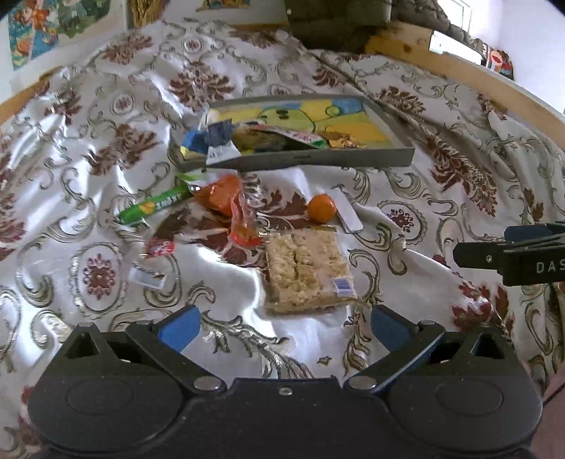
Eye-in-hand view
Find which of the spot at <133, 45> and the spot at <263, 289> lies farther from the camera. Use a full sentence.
In this photo, of the spot at <133, 45> and the spot at <263, 289>, the more distant one is the spot at <133, 45>.
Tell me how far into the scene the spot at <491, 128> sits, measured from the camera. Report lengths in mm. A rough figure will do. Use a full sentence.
In this image, the depth of the spot at <491, 128> is roughly 357 millimeters.
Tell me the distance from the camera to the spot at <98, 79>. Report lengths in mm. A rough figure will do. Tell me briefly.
The camera depth at the spot at <98, 79> is 429 millimeters.
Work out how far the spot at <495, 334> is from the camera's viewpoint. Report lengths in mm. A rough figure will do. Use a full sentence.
The z-distance from the camera to the spot at <495, 334> is 69 millimeters.
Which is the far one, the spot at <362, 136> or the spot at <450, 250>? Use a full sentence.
In terms of distance to the camera, between the spot at <362, 136> and the spot at <450, 250> the larger belongs to the spot at <362, 136>.
